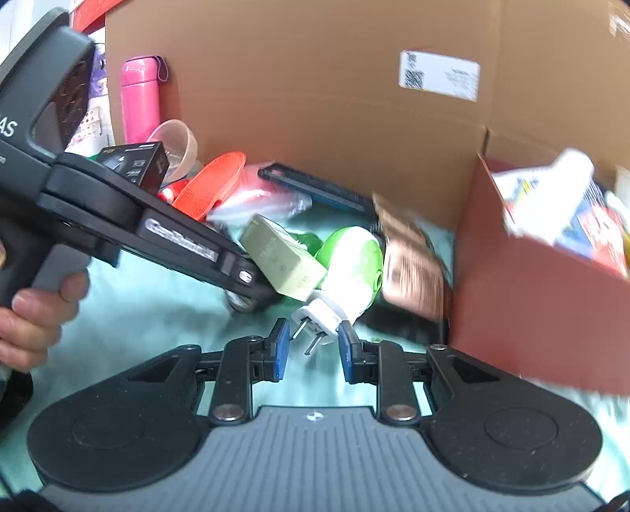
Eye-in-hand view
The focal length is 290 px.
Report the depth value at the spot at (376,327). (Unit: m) Somewhere near 0.214 m.
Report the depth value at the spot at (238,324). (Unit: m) Somewhere near 0.209 m.
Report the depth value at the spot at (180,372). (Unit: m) Somewhere near 0.069 m.
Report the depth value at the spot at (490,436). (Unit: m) Somewhere near 0.046 m.
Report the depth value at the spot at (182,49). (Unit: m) Somewhere near 0.276 m.
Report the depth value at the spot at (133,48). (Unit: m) Somewhere near 0.302 m.
